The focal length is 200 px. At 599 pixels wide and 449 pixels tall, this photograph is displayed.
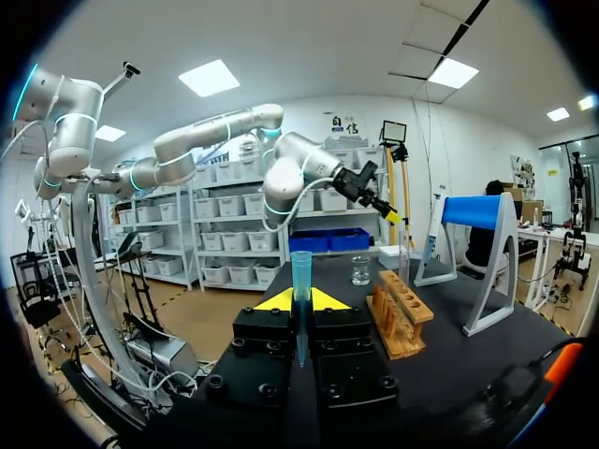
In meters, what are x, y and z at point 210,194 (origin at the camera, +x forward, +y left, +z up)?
(2.681, 1.377, 0.357)

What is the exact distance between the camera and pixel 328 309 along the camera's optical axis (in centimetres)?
8.8

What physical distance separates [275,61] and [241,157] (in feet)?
3.935

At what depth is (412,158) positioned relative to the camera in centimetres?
241.1

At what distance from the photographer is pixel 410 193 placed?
2.439 m

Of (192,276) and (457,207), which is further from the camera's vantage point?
(192,276)

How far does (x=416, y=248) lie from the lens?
245.0 centimetres

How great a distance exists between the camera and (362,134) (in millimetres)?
2467

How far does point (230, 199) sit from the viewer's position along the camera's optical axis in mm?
2190

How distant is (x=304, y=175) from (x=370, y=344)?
467mm

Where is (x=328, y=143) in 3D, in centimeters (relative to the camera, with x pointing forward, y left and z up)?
(250.5, -34.4, 100.2)

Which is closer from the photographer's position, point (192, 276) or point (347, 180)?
point (347, 180)

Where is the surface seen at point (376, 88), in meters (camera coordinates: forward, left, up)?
(2.193, -1.029, 1.821)

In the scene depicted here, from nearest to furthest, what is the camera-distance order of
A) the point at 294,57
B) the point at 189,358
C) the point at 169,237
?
1. the point at 189,358
2. the point at 294,57
3. the point at 169,237

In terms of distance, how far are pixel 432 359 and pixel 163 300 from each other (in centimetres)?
268.3

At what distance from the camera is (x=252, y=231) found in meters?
2.224

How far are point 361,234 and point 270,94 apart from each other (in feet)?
7.295

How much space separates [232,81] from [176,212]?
1848 mm

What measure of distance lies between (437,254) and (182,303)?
3.506 m

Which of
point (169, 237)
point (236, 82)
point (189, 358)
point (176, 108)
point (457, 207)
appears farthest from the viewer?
point (169, 237)

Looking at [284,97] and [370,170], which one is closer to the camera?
[370,170]

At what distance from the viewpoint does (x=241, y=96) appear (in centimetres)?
230.6

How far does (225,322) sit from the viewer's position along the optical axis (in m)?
1.589
